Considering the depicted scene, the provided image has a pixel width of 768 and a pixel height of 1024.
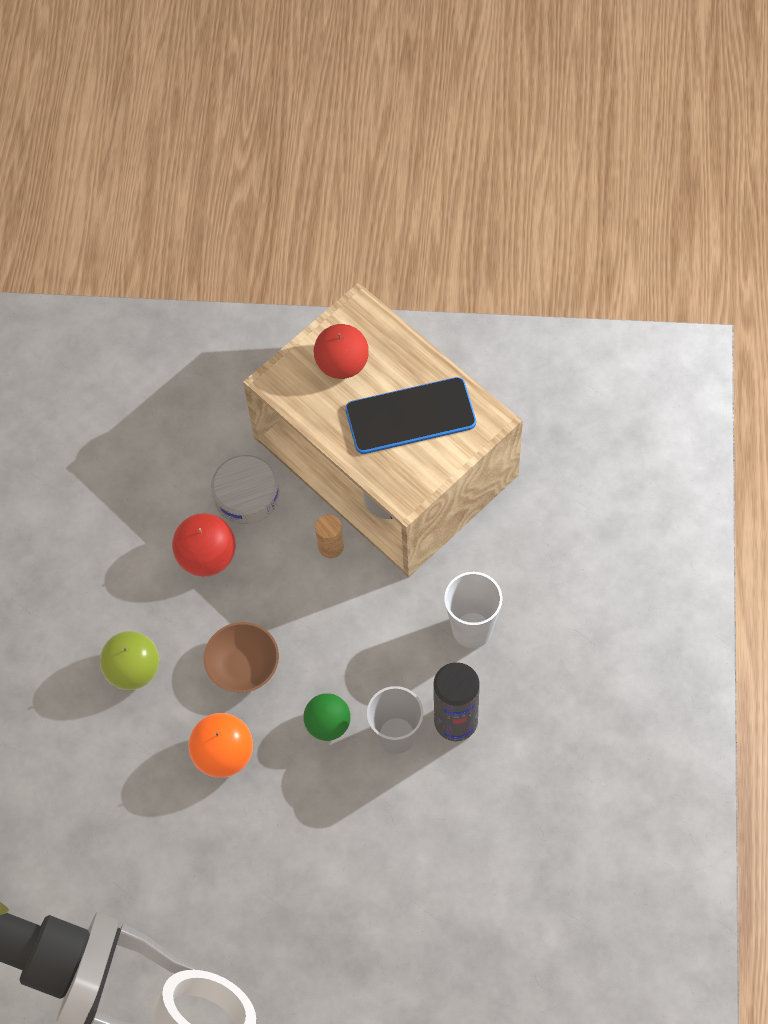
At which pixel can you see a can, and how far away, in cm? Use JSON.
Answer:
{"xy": [456, 701], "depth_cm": 221.6}

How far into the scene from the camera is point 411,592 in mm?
2422

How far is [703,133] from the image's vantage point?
3659 millimetres

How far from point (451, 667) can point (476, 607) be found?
0.561ft

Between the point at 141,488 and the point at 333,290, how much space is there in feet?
3.688

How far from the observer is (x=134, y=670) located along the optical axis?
7.629 ft

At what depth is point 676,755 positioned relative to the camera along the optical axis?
2.320m

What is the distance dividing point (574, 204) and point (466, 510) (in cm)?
132.9

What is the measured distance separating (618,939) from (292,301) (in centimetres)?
162.5

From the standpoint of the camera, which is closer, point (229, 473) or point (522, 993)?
point (522, 993)

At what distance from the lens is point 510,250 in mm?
3559

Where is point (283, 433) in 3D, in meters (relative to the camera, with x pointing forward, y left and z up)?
(2.514, 0.130, 0.102)

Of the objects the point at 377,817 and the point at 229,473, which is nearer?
the point at 377,817

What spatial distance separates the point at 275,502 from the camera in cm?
246.5

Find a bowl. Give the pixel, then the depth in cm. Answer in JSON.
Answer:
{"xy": [241, 657], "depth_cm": 238.6}

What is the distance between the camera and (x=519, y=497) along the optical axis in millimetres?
2474

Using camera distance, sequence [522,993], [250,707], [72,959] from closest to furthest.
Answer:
[72,959], [522,993], [250,707]

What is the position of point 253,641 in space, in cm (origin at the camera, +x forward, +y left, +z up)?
(239.0, 16.1, -16.0)

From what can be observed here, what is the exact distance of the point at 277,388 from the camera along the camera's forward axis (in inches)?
93.80
